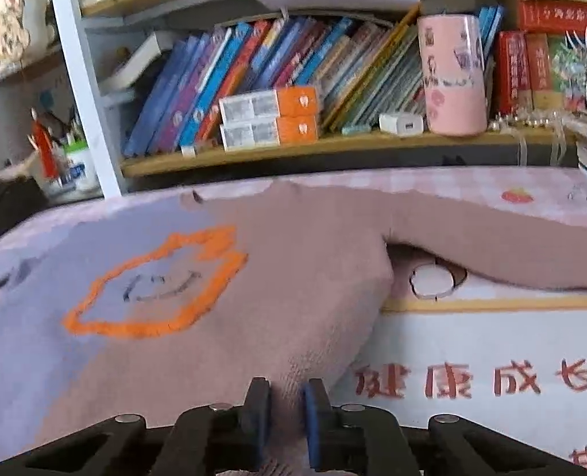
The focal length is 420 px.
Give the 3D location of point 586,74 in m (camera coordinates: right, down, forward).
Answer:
(0.412, -0.245, 0.474)

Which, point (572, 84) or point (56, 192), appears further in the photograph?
point (56, 192)

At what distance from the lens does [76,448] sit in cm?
6.9

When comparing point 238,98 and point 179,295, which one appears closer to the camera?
point 179,295

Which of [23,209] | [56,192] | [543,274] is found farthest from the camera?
[56,192]

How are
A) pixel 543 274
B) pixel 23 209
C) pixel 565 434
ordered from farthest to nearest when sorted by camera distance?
pixel 23 209, pixel 543 274, pixel 565 434

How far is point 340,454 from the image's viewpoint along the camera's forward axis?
8.3 centimetres

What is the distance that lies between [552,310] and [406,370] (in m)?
0.111

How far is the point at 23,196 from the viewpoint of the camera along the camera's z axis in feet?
2.311

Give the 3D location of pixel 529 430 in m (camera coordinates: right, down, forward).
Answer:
(0.111, 0.086, 0.162)

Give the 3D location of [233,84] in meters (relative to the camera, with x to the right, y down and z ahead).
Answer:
(-0.092, -0.242, 0.638)

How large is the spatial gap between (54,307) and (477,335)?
13.21 inches

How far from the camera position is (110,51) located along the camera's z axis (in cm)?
67.2

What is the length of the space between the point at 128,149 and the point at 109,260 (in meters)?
0.371

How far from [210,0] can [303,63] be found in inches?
7.91

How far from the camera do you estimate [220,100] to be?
60.1 cm

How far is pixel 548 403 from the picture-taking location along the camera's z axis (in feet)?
0.568

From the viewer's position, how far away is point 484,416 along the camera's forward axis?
0.176 meters

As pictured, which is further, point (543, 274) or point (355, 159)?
point (355, 159)

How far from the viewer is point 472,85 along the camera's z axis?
1.616ft

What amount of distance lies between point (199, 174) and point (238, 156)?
98 millimetres

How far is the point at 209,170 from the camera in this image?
2.247ft

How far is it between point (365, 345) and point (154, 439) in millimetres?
180
